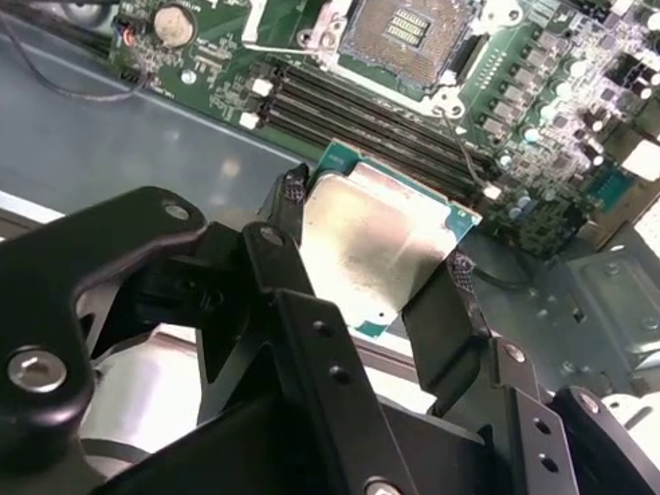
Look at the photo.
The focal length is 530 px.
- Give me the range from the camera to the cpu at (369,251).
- about 15.7 cm
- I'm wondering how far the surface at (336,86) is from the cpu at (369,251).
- about 17.1 cm
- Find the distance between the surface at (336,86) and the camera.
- about 30.1 cm
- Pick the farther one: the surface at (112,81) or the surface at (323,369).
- the surface at (112,81)
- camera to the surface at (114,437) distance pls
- about 37.1 cm
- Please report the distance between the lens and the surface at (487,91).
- about 30.3 cm
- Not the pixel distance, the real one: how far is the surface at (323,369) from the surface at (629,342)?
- about 22.0 cm
